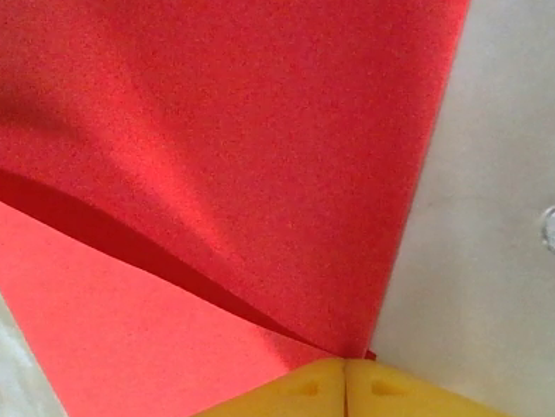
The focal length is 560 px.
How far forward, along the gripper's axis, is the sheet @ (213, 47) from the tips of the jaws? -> 0.025 m.
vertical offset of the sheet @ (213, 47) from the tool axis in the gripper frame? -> 0.052 m up.
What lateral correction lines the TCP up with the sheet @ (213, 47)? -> 0.022 m left.
